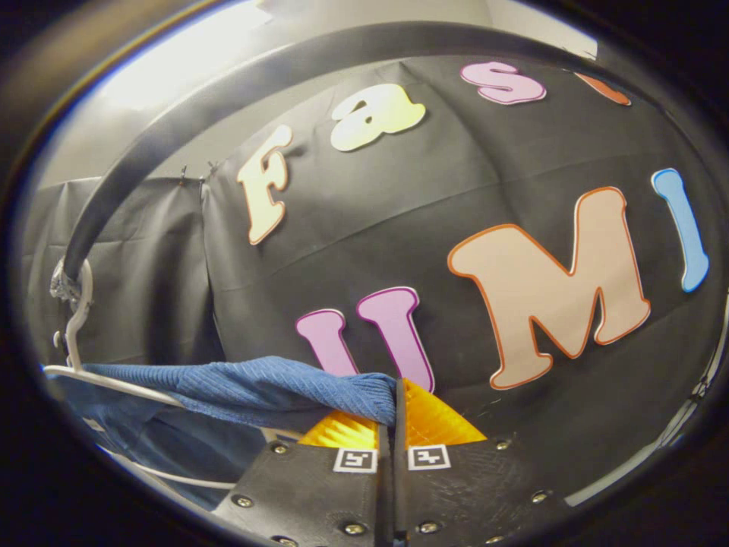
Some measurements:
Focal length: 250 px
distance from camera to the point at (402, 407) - 9.9 centimetres
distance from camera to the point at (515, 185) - 32.6 centimetres
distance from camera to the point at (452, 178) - 37.9 centimetres
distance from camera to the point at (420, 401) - 10.4 centimetres
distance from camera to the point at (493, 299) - 33.7 centimetres
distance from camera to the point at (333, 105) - 53.8 centimetres
